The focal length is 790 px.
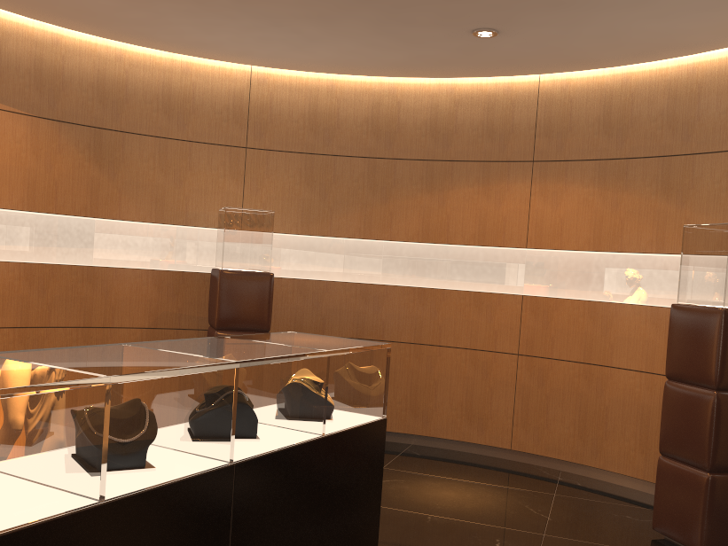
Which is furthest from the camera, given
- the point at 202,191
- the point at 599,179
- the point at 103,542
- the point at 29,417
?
the point at 202,191

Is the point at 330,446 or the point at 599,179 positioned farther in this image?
the point at 599,179

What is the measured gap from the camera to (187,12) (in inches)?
220

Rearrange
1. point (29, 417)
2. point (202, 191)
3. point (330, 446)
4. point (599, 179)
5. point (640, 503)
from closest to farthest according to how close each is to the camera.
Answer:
point (29, 417) < point (330, 446) < point (640, 503) < point (599, 179) < point (202, 191)

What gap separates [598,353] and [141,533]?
4.79 metres

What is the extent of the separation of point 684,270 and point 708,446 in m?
1.09

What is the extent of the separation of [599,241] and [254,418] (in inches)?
170

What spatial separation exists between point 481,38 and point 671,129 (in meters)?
1.64

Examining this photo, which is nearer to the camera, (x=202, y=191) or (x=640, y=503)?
(x=640, y=503)

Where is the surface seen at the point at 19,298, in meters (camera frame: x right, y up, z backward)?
(-2.71, -0.20, -6.09)

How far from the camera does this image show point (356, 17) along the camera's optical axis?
548cm

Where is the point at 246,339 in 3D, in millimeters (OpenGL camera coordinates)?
(-544, -307, -3627)

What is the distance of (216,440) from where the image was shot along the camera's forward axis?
8.94 ft

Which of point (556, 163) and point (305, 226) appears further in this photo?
point (305, 226)

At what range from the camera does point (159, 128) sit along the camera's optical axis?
679cm

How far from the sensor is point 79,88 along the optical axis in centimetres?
637

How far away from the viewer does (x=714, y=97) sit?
230 inches

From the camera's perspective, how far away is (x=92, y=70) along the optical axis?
6436 mm

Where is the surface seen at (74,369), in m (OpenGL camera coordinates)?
(-0.88, -0.29, -2.35)

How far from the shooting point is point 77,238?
642 centimetres

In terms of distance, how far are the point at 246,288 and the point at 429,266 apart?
5.81 feet

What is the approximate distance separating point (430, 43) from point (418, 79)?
1163 mm

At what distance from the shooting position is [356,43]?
6.12 meters
